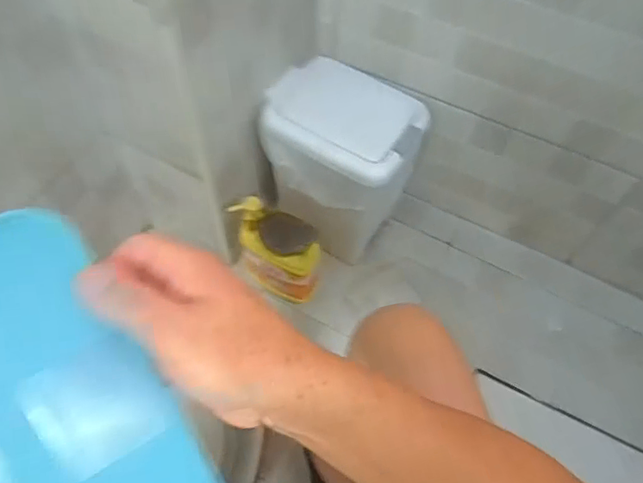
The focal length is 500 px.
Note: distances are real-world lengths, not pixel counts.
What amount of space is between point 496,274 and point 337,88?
543 millimetres

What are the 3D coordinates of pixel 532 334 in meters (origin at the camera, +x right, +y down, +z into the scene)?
(0.454, 0.200, 1.075)

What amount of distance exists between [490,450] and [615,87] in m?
0.687

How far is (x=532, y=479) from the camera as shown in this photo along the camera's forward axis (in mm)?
304

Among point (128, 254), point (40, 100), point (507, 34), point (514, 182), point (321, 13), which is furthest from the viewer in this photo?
point (514, 182)

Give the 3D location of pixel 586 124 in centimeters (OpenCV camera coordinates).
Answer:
(45.1, -19.8, 85.1)

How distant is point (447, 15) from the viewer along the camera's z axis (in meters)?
0.813

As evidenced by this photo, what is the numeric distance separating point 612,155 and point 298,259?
0.574 m

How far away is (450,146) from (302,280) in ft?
1.299

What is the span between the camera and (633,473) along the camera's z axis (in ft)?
2.891

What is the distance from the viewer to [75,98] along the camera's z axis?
0.768 m

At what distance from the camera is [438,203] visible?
42.86 inches

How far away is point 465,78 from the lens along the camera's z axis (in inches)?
34.95

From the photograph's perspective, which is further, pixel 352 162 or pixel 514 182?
pixel 514 182

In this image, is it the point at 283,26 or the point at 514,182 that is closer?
the point at 283,26

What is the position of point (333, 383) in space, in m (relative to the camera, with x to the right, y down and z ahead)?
(0.007, 0.074, 0.263)

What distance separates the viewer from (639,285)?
103.4 centimetres

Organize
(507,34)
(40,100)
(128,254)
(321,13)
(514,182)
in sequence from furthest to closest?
(514,182) > (321,13) > (507,34) > (40,100) > (128,254)

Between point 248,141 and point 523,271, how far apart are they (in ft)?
2.111

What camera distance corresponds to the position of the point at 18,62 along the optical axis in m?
0.673

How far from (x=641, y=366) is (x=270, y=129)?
838 mm

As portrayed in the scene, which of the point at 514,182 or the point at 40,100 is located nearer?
the point at 40,100

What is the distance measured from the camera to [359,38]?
88.9cm
